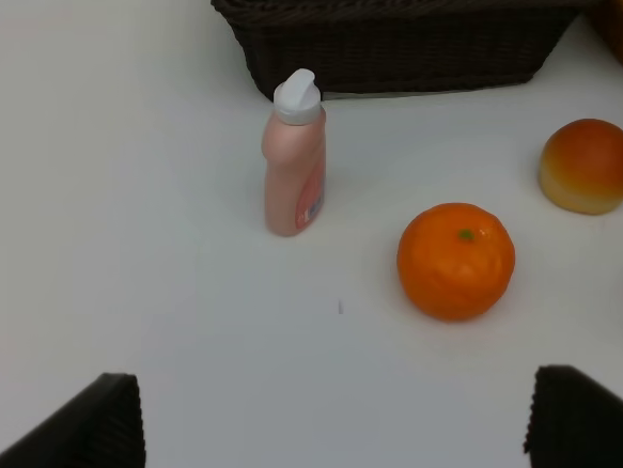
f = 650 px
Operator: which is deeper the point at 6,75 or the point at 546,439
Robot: the point at 6,75
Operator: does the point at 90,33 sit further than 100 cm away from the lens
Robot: no
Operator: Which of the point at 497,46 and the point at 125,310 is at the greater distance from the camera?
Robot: the point at 497,46
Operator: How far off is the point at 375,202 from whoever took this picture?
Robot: about 47.3 cm
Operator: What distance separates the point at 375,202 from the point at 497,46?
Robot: about 15.7 cm
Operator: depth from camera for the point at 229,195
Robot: about 47.3 cm
